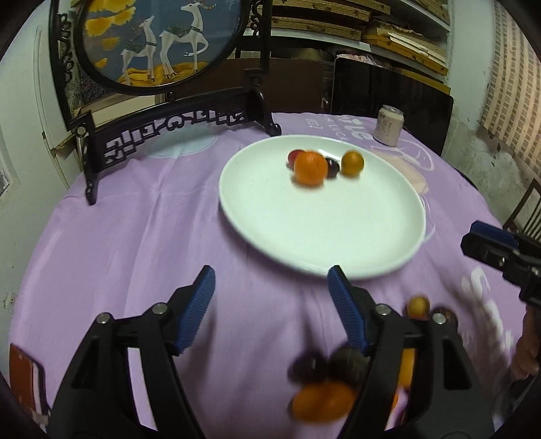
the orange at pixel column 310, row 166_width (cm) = 4.4
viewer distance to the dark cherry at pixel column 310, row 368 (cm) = 12.4
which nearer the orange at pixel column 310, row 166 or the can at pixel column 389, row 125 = orange
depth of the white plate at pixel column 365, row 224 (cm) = 22.8
